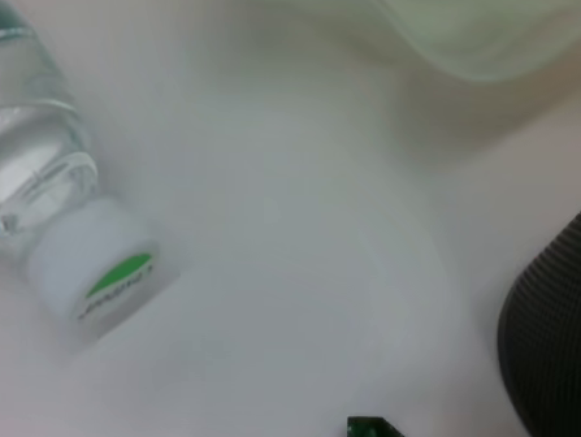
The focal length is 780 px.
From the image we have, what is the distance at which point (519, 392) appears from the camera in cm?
22.1

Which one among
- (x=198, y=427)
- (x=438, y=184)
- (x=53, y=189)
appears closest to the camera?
(x=53, y=189)

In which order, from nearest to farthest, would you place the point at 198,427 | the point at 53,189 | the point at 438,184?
1. the point at 53,189
2. the point at 198,427
3. the point at 438,184

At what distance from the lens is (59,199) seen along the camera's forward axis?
0.196 meters

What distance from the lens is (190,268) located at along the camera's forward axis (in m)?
0.238

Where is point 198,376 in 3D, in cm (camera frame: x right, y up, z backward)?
(-2.6, -4.5, -22.5)

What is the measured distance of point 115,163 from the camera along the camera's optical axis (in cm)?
25.0

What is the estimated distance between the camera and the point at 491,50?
273mm

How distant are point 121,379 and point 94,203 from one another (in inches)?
2.18

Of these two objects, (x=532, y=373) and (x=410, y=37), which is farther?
(x=410, y=37)

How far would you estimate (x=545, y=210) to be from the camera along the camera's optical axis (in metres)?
0.252

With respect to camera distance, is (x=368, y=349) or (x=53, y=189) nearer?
(x=53, y=189)

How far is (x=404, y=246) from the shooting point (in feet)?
0.802

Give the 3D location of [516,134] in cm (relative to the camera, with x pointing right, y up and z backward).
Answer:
(7.5, 2.8, -26.3)

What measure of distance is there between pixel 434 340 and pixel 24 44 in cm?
14.2

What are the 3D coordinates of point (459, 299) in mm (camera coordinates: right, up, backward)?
(51, -24, -239)

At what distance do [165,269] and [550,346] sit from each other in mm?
111

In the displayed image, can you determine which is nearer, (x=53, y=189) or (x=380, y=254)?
(x=53, y=189)

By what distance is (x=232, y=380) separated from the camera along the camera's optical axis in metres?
0.225

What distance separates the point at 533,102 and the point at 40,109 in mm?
160

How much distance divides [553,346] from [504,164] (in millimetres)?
79

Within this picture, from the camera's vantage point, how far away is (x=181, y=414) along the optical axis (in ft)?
0.723

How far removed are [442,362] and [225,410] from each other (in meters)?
0.064
